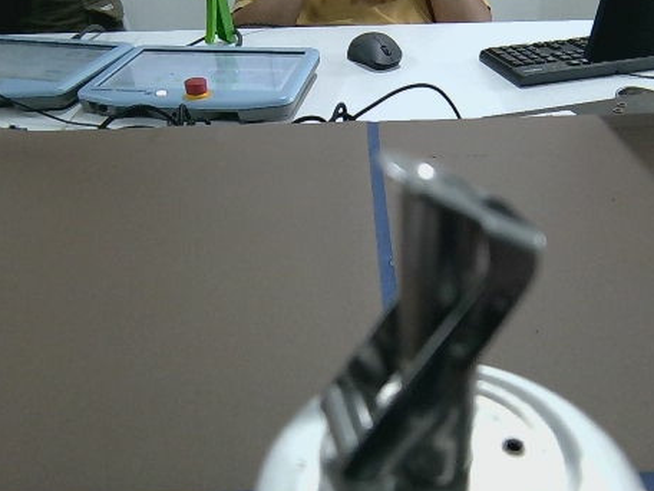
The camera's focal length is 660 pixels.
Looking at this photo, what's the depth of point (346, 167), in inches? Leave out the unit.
21.4

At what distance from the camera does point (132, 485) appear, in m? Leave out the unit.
0.295

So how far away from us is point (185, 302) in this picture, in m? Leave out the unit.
0.402

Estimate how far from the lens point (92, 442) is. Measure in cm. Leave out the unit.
31.6

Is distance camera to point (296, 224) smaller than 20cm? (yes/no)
no

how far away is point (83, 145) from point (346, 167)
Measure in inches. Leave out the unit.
9.2

